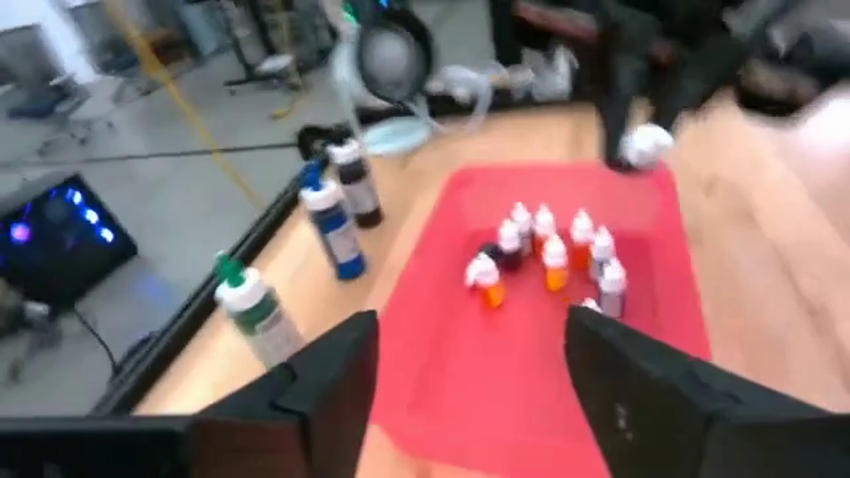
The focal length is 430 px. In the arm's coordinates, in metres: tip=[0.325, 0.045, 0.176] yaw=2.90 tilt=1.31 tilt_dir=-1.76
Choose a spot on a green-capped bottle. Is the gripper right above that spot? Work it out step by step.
Green-capped bottle: at (254, 304)
Where the gripper would land: below the image
Gap right in the image ≈ -0.148 m
Gap up in the image ≈ 0.134 m
Image right, in the arm's axes = (cos(yaw), sin(yaw)) = (cos(2.90), sin(2.90)) = (-0.971, 0.239)
Image up, in the arm's axes = (-sin(yaw), cos(yaw)) = (-0.239, -0.971)
Move = gap right × image right + gap up × image up = -0.148 × (-0.971, 0.239) + 0.134 × (-0.239, -0.971) = (0.112, -0.165) m
Goal = tip + move = (0.325, 0.045) + (0.112, -0.165) = (0.437, -0.120) m
Length of the move = √(0.112² + (-0.165)²) = 0.199 m
Lined up (within 0.02 m)? 0.199 ≥ 0.02, so no
